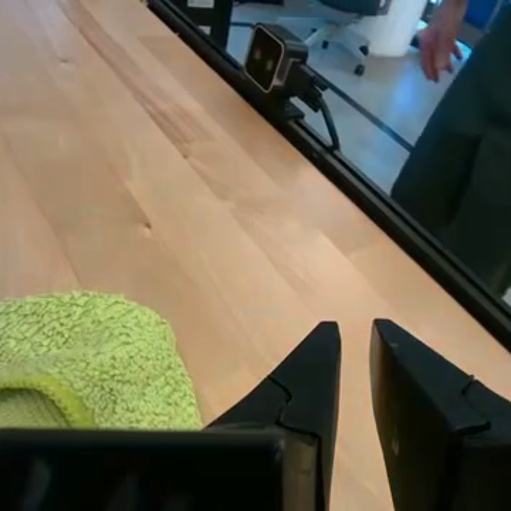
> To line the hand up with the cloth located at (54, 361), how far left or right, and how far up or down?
3.6in left, 1.0in down
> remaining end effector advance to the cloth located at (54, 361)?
1.2in
